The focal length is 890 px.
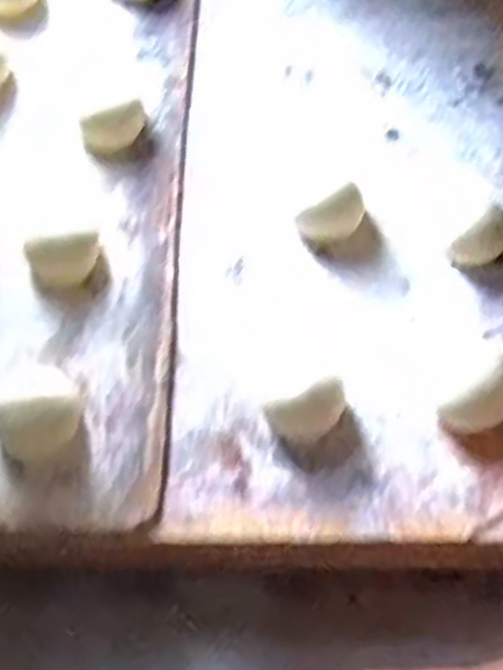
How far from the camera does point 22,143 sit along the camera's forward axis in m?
0.54

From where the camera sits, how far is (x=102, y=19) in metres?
0.58

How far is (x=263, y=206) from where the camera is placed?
51.8 cm

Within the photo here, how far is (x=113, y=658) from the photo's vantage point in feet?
1.54

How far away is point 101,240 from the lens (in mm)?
504

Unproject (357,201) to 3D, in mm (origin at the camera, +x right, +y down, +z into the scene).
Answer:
(60, -76, 496)

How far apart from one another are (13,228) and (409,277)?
22.9 cm

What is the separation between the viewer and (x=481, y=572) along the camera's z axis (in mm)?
463

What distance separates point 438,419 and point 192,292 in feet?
0.50

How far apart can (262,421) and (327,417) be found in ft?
0.12

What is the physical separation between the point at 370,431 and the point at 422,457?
2.9 cm

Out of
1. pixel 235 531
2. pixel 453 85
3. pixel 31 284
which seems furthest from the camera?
pixel 453 85

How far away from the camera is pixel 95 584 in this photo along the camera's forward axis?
475 millimetres

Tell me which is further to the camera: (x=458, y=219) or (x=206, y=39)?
(x=206, y=39)

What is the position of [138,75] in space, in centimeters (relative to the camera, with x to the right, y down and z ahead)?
(-7.3, -16.8, 56.4)

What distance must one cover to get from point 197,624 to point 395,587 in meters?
0.10

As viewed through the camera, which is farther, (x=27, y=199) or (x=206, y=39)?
(x=206, y=39)

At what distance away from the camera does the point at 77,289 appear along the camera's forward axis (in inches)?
19.37

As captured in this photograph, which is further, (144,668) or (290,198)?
(290,198)

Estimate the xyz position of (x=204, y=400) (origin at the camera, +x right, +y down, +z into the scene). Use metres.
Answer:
(-0.025, 0.034, 0.471)

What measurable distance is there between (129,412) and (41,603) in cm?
11.0

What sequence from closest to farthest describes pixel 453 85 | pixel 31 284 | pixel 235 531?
1. pixel 235 531
2. pixel 31 284
3. pixel 453 85

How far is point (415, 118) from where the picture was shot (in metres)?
0.54
